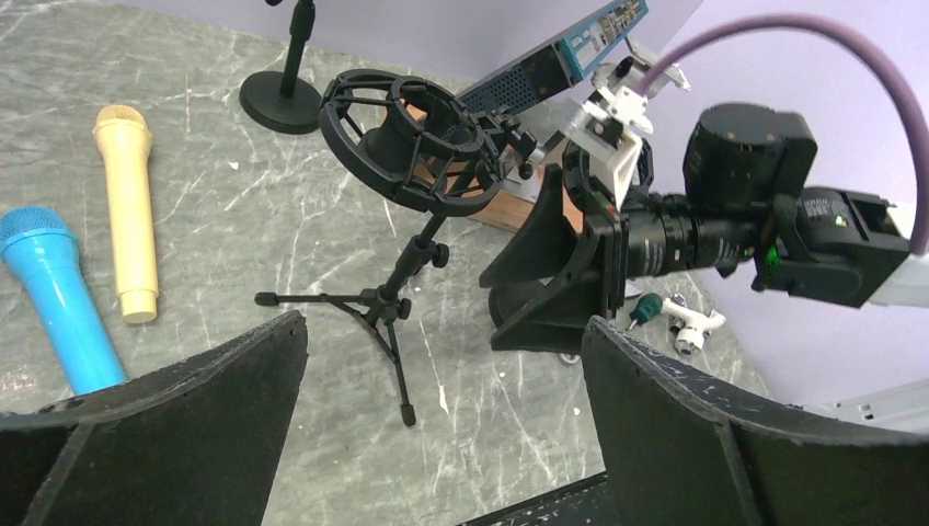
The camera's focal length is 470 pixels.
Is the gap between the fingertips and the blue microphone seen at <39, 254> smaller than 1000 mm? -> Yes.
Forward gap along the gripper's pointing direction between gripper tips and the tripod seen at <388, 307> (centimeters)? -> That'd be 18.5 cm.
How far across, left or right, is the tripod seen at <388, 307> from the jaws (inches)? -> About 2.8 in to the left.
